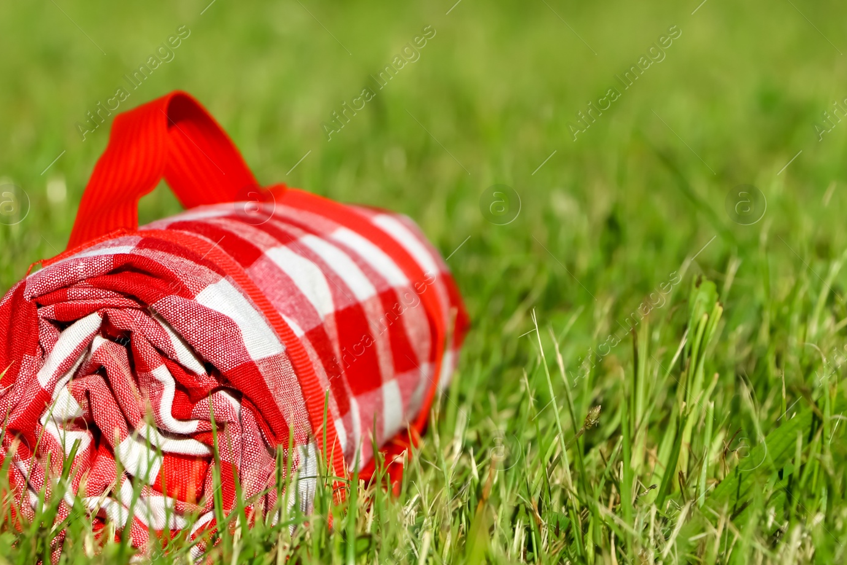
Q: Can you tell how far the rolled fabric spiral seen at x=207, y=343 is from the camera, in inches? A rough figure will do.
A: Roughly 27 inches from the viewpoint.
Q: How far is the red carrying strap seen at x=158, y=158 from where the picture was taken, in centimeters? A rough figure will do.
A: Roughly 78 centimeters.
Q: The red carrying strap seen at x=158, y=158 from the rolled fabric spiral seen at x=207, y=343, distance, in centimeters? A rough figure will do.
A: roughly 15 centimeters
